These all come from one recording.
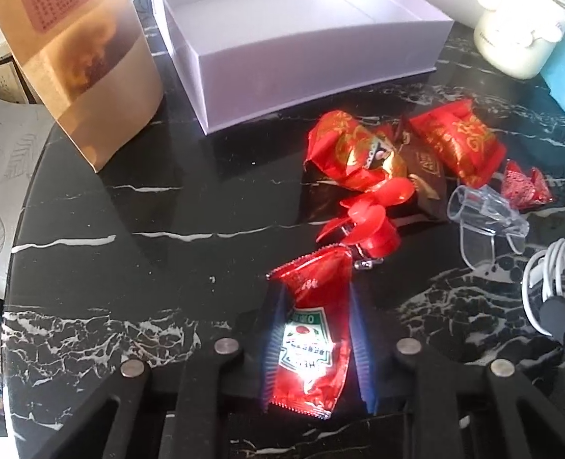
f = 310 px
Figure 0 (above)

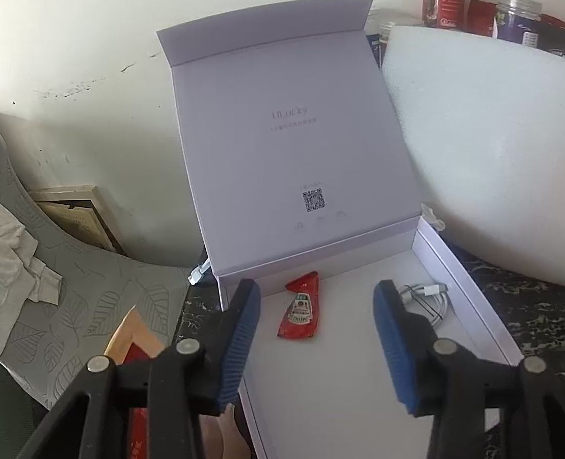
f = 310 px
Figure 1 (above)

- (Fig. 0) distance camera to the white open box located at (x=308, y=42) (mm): 165
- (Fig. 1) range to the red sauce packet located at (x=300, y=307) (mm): 310
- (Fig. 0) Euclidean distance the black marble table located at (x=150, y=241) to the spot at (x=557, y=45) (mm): 476
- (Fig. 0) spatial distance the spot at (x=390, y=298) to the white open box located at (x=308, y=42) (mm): 156
